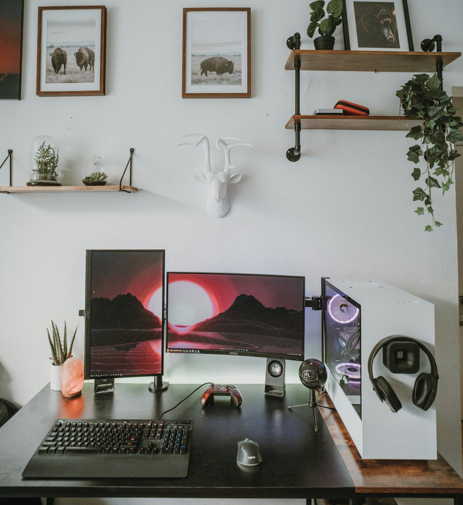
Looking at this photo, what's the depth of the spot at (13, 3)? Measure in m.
approximately 2.150 m
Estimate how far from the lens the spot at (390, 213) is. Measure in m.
approximately 2.134 m
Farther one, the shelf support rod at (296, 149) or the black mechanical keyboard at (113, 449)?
the shelf support rod
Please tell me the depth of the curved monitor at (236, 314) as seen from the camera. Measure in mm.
approximately 1969 mm
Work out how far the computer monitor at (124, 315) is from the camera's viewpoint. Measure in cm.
approximately 195.9 cm
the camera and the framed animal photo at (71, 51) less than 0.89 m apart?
no
